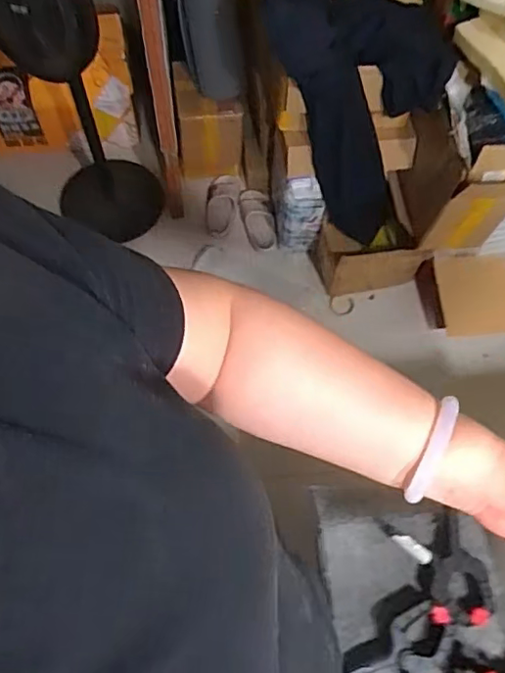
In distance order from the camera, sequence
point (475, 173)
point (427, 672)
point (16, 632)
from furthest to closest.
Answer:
1. point (475, 173)
2. point (427, 672)
3. point (16, 632)

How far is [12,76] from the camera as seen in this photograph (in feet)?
6.279

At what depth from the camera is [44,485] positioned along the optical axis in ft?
0.741

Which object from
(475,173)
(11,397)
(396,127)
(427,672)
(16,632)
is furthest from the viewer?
(396,127)

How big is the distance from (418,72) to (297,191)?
17.11 inches

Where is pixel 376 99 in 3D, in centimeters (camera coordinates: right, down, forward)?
(32.7, -62.6, 153.1)

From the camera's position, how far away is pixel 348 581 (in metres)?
0.828

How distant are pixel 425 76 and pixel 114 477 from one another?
1508mm

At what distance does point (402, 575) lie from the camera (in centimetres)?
83.3

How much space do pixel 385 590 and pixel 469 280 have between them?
4.429ft

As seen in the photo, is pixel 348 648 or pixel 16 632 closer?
pixel 16 632

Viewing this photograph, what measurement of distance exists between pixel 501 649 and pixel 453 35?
1.308 m

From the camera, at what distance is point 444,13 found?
143.6 centimetres

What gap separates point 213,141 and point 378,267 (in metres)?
0.702

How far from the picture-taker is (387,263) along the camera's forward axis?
1728 mm

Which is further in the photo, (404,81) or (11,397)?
(404,81)

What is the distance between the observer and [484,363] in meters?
1.883

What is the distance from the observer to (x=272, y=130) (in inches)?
72.39

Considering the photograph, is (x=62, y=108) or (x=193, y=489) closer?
(x=193, y=489)

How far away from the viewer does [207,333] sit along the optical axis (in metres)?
0.431

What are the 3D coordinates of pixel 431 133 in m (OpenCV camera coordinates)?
(0.485, -0.551, 1.578)

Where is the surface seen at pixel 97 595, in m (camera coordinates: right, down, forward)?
(-0.060, 0.101, 0.231)

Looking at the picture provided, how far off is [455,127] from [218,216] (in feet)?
2.872
